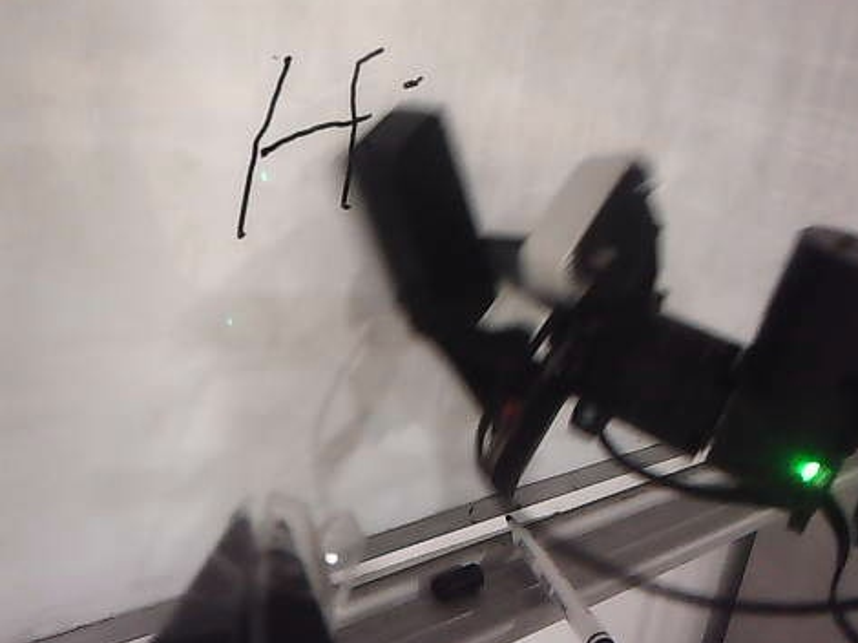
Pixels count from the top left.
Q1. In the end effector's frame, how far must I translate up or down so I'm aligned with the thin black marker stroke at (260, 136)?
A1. Down: 74 mm

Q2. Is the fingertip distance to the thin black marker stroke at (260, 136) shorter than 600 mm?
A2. Yes

